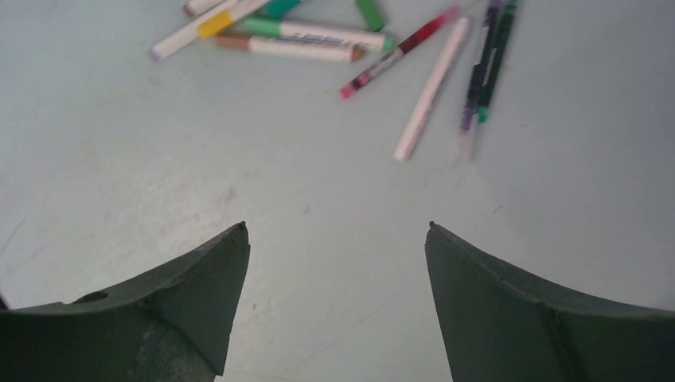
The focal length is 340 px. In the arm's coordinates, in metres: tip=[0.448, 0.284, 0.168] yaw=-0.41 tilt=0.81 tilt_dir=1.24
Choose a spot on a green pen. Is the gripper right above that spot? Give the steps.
Green pen: pixel (505, 27)
Going straight down, the gripper lands at: (351, 195)
Error right in the image ≈ 0.122 m
Error up in the image ≈ 0.137 m
Image right, in the arm's axes = (cos(yaw), sin(yaw)) = (cos(-0.41), sin(-0.41)) = (0.917, -0.399)
Image up, in the arm's axes = (-sin(yaw), cos(yaw)) = (0.399, 0.917)
Move = error right × image right + error up × image up = 0.122 × (0.917, -0.399) + 0.137 × (0.399, 0.917) = (0.167, 0.077) m
Goal = tip + move = (0.448, 0.284) + (0.167, 0.077) = (0.615, 0.361) m
Distance to move = √(0.167² + 0.077²) = 0.184 m
Lined up (within 0.02 m)? 0.184 ≥ 0.02, so no
